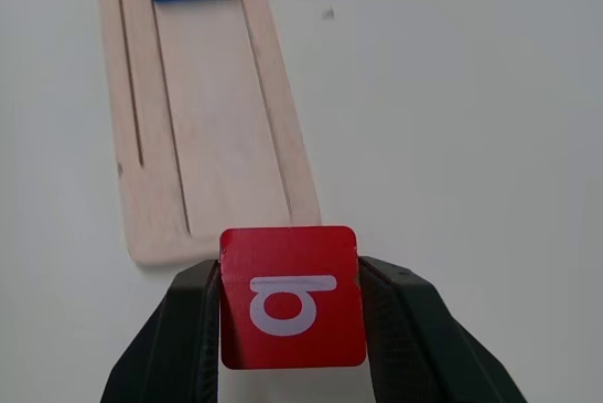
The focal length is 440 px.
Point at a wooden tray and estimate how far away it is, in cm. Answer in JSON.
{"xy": [212, 157], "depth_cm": 15.2}
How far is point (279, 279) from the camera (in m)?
0.093
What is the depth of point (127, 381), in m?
0.063
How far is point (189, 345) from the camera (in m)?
0.068
